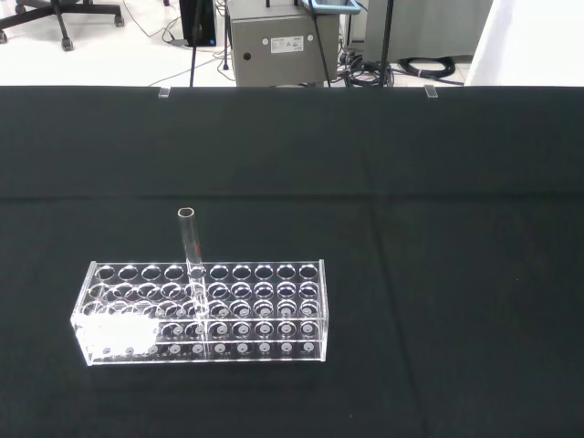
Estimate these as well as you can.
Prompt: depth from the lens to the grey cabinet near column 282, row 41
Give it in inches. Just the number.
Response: 80

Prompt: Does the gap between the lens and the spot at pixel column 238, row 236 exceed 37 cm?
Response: yes

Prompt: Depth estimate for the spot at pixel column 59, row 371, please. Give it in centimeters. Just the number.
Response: 58

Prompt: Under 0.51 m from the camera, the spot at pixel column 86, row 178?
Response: no

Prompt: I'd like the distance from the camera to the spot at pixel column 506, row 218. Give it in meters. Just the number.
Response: 0.78

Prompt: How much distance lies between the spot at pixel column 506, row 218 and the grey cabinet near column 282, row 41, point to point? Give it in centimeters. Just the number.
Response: 144

